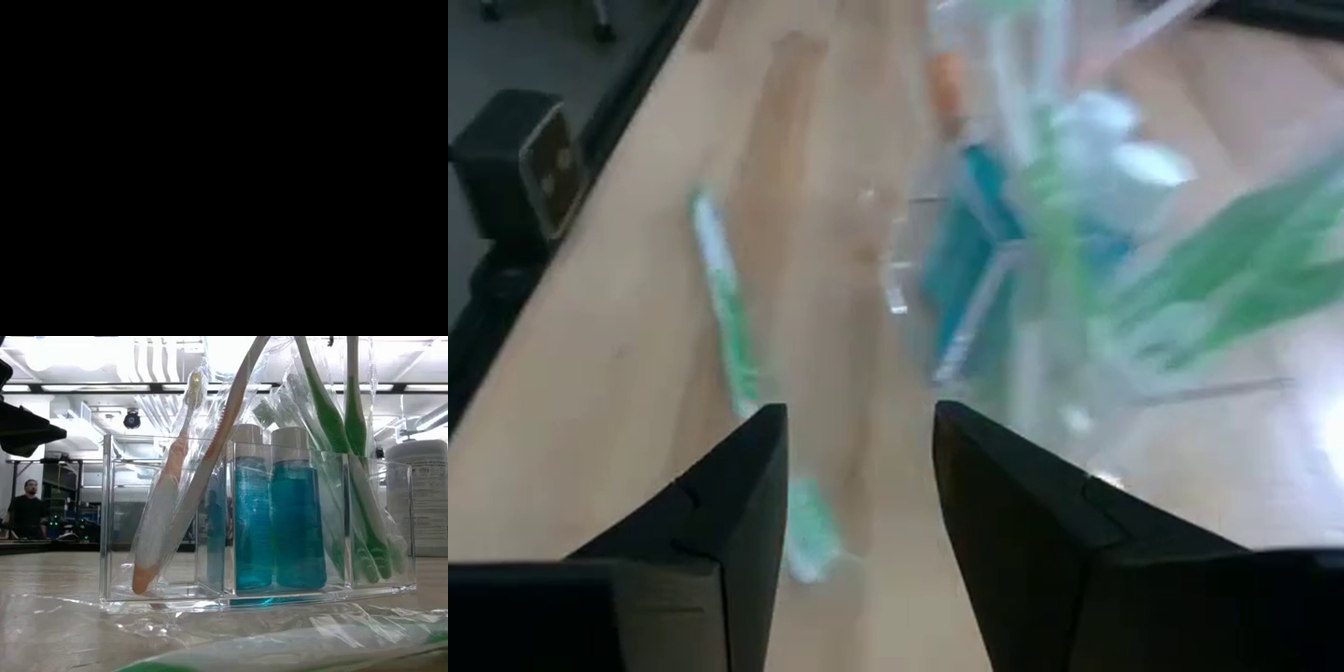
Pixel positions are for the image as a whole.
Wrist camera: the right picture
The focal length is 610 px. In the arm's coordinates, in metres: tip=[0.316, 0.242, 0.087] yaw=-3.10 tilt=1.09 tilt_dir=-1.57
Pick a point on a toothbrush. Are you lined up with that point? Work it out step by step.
Toothbrush: at (745, 394)
Spot straight below the gripper: (825, 608)
Gap right in the picture: about -0.028 m
Gap up in the picture: about 0.070 m
Picture right, in the arm's axes = (cos(yaw), sin(yaw)) = (cos(-3.10), sin(-3.10)) = (-0.999, -0.042)
Picture up, in the arm's axes = (-sin(yaw), cos(yaw)) = (0.042, -0.999)
Move = gap right * picture right + gap up * picture up = -0.028 * (-0.999, -0.042) + 0.070 * (0.042, -0.999) = (0.031, -0.069) m
New position = tip + move = (0.316, 0.242) + (0.031, -0.069) = (0.347, 0.173) m
Length of the move = sqrt(0.031^2 + (-0.069)^2) = 0.076 m
Lined up (within 0.02 m)? 0.076 >= 0.02, so no
